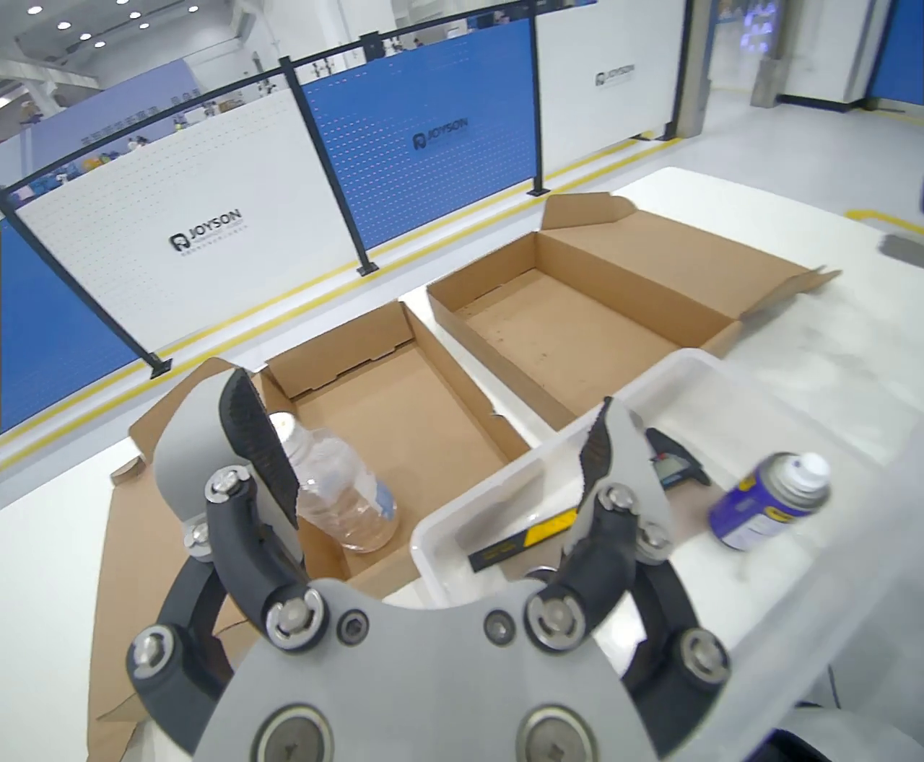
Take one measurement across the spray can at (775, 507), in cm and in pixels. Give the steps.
Actual size ≈ 4.5 cm
Edge pixels: (753, 470), (787, 528)
Size in the image = sqrt((787 - 753)^2 + (528 - 470)^2) = 67 px
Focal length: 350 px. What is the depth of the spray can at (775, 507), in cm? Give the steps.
Depth = focal length * actual size / size in the image = 350 * 4.5 / 67 = 23.5 cm
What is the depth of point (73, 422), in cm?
194.5
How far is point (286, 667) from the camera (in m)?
0.05
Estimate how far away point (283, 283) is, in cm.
222.5
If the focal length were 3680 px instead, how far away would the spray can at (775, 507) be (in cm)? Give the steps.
Depth = focal length * actual size / size in the image = 3680 * 4.5 / 67 = 247.2 cm
